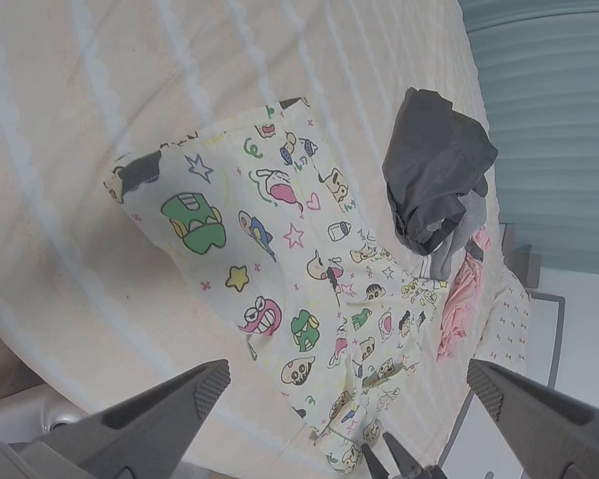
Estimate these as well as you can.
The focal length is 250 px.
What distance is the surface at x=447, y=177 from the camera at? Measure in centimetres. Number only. 37.1
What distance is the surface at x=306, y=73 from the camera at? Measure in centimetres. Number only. 28.6
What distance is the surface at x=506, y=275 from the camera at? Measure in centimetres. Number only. 116.3
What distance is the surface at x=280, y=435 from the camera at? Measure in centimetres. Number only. 29.2
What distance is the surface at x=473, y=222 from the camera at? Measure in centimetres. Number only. 46.7
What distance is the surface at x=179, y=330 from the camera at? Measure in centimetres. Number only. 21.7
